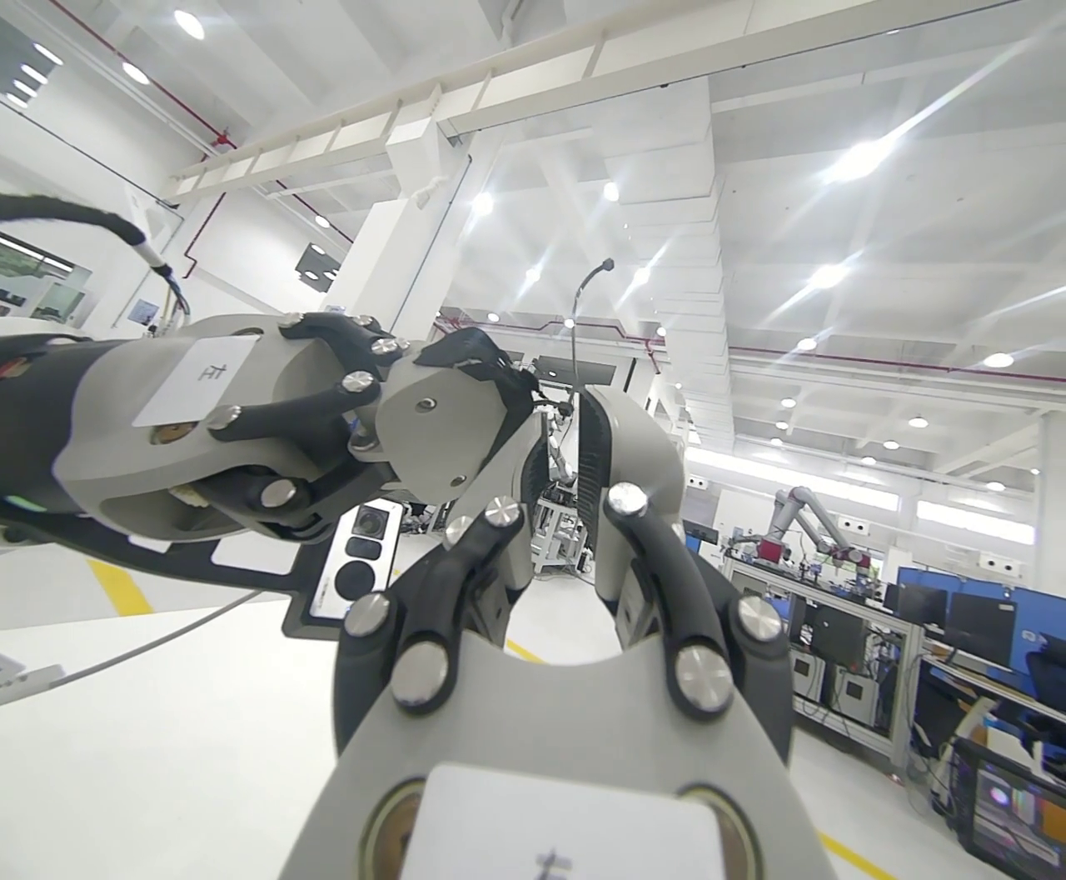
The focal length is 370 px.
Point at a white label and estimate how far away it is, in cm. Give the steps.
Position in the image: (483, 823)
Endpoints: (415, 822), (716, 822)
Size in the image = 716 − 415 = 301 px
Actual size ≈ 3.6 cm
Depth = focal length × actual size ÷ size in the image = 370 × 3.6 ÷ 301 = 4.4 cm
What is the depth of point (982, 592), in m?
1.906
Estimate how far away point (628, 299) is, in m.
4.934
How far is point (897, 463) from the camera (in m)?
5.584
